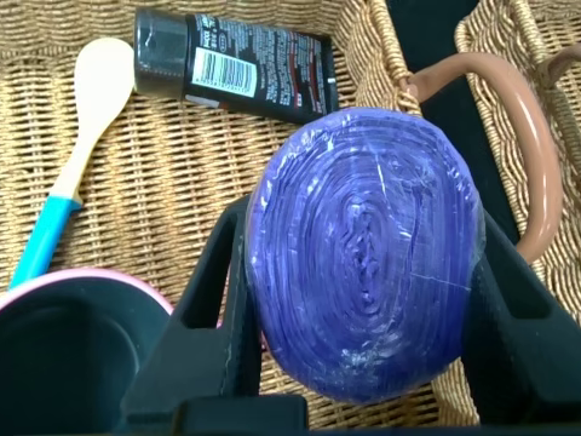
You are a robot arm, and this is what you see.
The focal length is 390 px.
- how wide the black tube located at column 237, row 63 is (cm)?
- 5.3 cm
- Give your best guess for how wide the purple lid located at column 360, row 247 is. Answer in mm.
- 51 mm
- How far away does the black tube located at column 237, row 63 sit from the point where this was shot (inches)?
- 9.1 in
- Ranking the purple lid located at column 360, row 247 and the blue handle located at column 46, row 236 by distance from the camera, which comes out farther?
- the blue handle
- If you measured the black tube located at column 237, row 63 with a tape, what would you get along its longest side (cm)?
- 12.8 cm
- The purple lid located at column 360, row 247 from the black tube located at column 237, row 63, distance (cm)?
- 18.5 cm
